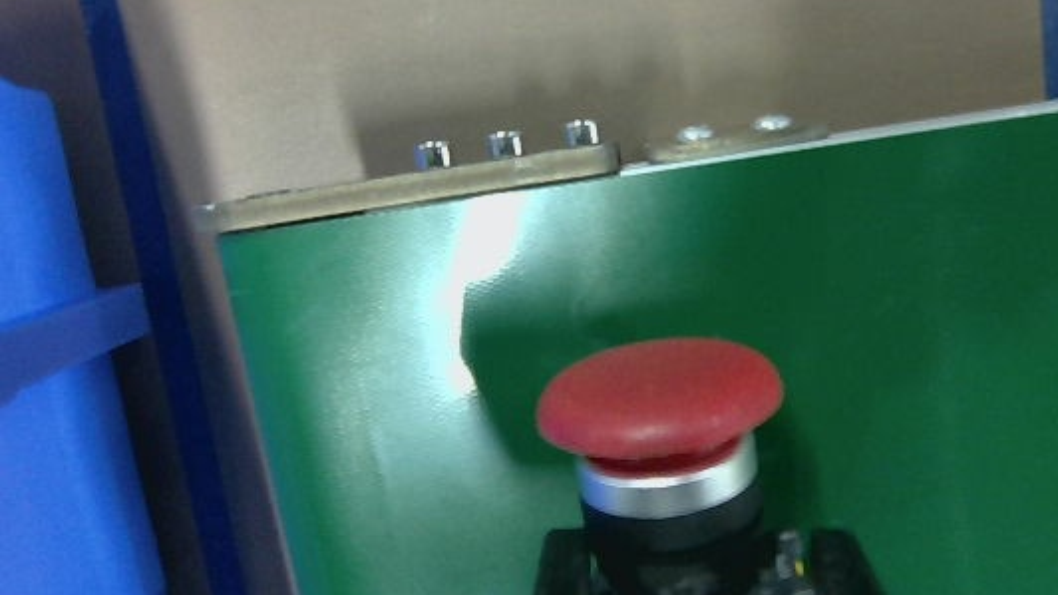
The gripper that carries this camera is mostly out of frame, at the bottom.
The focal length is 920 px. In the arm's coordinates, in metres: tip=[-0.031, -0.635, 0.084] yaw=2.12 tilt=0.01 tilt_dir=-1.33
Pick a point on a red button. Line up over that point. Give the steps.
Red button: at (669, 398)
Going straight down, the gripper lands at: (713, 583)
Error right in the picture ≈ -0.007 m
Error up in the picture ≈ 0.036 m
Picture right, in the arm's axes = (cos(yaw), sin(yaw)) = (cos(2.12), sin(2.12)) = (-0.522, 0.853)
Picture up, in the arm's axes = (-sin(yaw), cos(yaw)) = (-0.853, -0.522)
Move = error right × picture right + error up × picture up = -0.007 × (-0.522, 0.853) + 0.036 × (-0.853, -0.522) = (-0.027, -0.025) m
New position = tip + move = (-0.031, -0.635) + (-0.027, -0.025) = (-0.058, -0.660) m
Distance to move = √((-0.027)² + (-0.025)²) = 0.037 m
Already lined up (within 0.02 m)? 0.037 ≥ 0.02, so no
